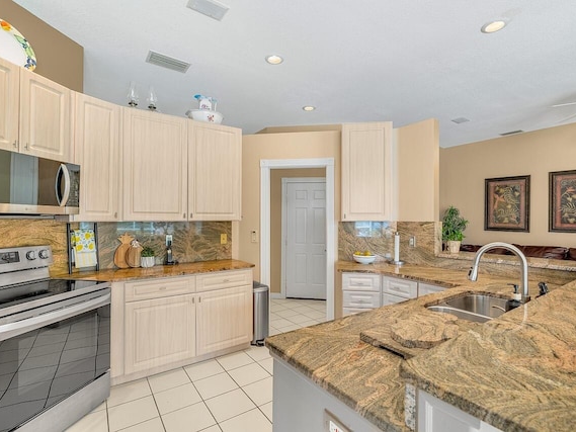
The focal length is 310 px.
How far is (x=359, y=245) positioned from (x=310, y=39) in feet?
7.87

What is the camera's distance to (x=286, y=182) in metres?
5.39

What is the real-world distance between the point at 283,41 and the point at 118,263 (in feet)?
8.27

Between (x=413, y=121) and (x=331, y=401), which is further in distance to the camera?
(x=413, y=121)

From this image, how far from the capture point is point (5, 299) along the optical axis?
72.3 inches

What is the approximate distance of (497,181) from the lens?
5438mm

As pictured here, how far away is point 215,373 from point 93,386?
3.06ft

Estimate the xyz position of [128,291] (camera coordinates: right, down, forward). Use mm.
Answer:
(-1313, 625, 2552)

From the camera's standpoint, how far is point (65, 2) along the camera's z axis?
7.10 ft

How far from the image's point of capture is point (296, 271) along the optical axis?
5431 mm

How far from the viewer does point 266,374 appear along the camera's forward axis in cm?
277

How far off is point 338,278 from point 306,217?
5.93ft

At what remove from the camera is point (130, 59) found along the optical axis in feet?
9.39

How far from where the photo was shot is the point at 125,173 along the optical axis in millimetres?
2805

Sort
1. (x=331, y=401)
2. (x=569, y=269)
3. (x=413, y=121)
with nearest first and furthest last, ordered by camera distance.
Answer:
1. (x=331, y=401)
2. (x=569, y=269)
3. (x=413, y=121)

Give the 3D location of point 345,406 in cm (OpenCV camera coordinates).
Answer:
(18, 60, 95)

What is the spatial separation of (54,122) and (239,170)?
1672 mm

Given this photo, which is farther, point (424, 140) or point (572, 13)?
point (424, 140)

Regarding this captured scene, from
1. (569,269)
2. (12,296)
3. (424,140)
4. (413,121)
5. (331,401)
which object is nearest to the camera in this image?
(331,401)

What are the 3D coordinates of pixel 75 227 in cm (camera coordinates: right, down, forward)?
(-188, 10, 276)

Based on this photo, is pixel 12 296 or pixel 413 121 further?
pixel 413 121

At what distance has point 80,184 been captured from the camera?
8.29 feet

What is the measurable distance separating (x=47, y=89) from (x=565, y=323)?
3.26 m
